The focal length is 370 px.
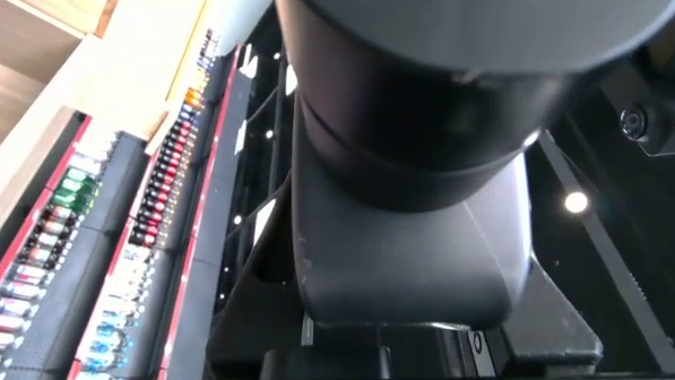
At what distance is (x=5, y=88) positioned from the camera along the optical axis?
0.687 metres

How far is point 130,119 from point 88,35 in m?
0.202

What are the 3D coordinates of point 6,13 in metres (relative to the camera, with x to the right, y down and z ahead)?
(-0.576, -0.308, 0.638)

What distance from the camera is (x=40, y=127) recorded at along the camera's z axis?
1.722 ft

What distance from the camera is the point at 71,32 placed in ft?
2.210

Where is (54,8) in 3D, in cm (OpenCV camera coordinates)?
(-50.2, -32.3, 65.0)

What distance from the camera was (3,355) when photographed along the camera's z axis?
191.5 centimetres

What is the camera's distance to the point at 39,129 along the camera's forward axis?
52.3cm

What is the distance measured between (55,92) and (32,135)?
10.5 cm

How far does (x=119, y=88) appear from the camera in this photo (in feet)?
2.576

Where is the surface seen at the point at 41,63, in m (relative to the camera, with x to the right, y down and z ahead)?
(-0.575, -0.245, 0.711)

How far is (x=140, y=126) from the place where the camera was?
859 mm

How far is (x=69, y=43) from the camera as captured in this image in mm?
688

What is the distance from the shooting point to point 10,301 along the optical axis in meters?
2.000
